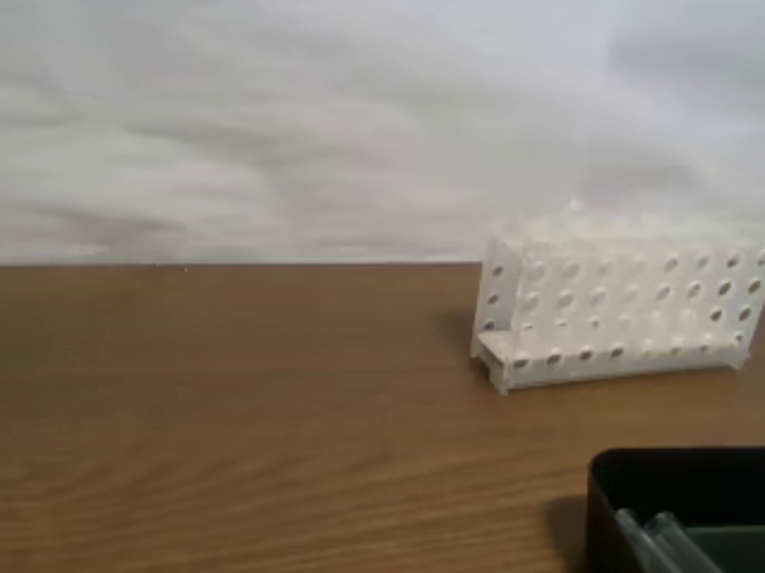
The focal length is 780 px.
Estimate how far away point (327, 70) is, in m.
0.565
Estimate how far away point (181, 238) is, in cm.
62.0
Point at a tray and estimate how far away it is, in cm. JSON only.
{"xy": [641, 564], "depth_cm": 29.7}
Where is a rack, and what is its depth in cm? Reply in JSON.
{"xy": [622, 303], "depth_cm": 46.0}
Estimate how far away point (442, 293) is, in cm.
58.9
